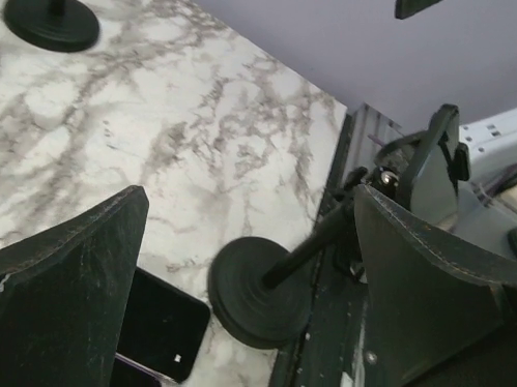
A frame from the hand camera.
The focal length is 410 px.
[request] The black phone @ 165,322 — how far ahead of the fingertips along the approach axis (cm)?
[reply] 2.0 cm
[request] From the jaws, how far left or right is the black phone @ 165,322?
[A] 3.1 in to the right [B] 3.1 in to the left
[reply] [B] 3.1 in to the left
